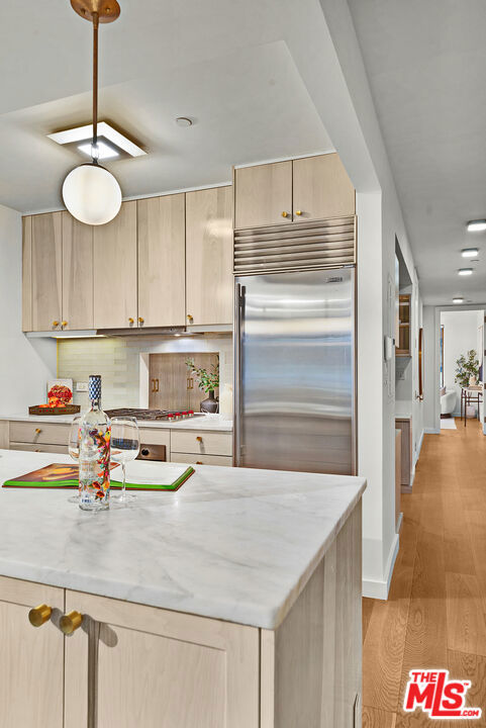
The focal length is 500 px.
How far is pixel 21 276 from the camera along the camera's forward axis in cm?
412

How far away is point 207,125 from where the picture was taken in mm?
2643

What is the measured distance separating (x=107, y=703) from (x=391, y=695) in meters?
1.54

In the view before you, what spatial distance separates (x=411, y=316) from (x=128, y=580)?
195 inches

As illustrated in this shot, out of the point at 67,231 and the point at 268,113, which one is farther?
the point at 67,231

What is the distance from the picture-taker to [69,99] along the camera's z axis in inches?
92.7

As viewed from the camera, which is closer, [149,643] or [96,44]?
[149,643]

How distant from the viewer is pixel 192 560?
0.90 metres

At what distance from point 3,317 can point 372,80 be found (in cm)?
314

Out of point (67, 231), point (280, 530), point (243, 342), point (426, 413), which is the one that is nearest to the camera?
point (280, 530)

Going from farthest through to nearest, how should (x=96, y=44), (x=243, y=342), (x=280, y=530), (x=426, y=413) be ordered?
1. (x=426, y=413)
2. (x=243, y=342)
3. (x=96, y=44)
4. (x=280, y=530)

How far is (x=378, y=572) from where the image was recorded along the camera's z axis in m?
2.75

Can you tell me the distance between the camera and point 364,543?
9.02 feet

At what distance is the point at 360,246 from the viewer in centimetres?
281

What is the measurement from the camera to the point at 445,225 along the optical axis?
4.43m

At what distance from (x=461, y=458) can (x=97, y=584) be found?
274 inches

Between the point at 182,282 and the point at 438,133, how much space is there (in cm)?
180

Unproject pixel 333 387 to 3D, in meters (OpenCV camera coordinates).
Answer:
(0.52, 0.13, 2.85)

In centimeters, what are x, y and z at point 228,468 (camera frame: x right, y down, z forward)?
(-5, 36, 173)

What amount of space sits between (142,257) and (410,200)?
80.9 inches

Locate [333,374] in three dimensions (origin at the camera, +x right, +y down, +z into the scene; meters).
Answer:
(0.52, 0.06, 2.85)

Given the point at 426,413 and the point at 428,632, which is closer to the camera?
the point at 428,632

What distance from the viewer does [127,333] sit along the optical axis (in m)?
3.78
